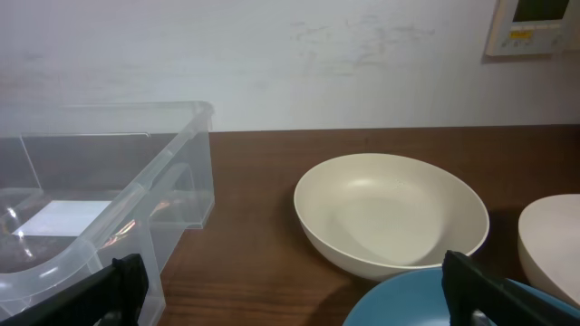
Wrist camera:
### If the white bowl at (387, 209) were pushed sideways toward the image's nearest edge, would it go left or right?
right

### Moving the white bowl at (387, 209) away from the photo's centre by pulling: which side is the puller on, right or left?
right

